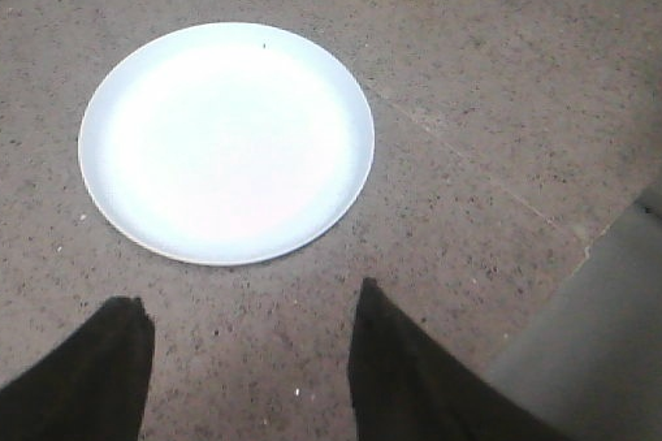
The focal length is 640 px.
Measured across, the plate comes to 182 mm.
